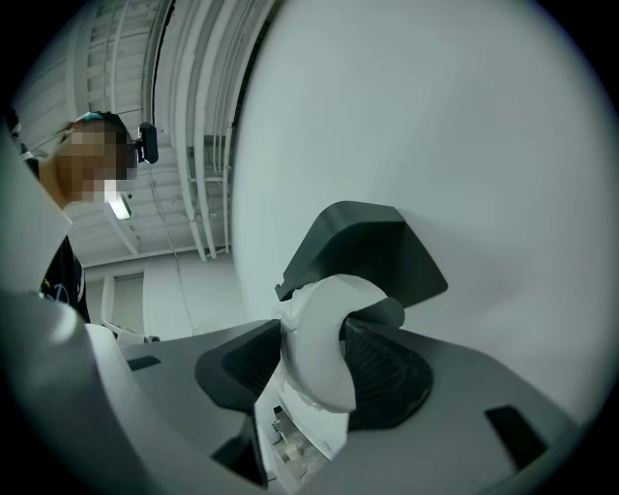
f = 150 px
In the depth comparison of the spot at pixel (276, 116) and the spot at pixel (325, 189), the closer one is the spot at pixel (325, 189).
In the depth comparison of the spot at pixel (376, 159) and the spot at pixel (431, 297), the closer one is the spot at pixel (431, 297).
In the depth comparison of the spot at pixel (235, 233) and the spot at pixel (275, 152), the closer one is the spot at pixel (275, 152).
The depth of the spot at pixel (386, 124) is 5.1 in.
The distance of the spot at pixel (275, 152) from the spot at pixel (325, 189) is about 10.9 in.
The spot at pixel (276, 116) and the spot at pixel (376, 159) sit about 16.6 in from each other.
